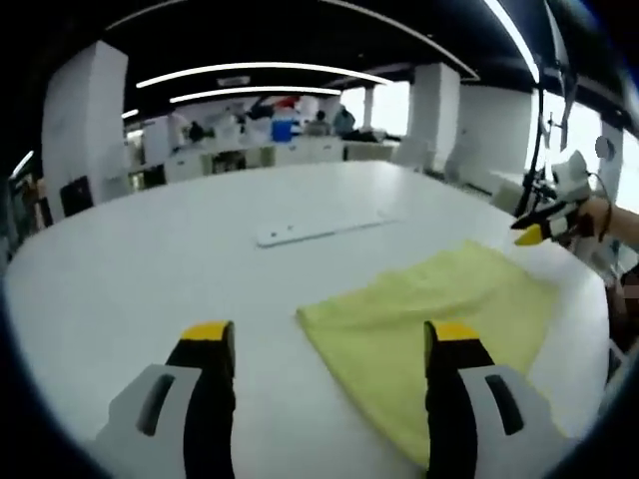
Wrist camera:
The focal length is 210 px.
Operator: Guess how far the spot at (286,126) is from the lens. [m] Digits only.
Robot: 2.011
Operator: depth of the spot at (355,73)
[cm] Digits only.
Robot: 385.3
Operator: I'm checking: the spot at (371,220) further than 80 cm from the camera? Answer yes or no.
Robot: no
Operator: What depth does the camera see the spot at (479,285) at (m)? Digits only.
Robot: 0.240
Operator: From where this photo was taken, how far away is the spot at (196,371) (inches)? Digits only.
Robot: 2.3
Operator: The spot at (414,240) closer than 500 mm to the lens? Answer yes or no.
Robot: yes
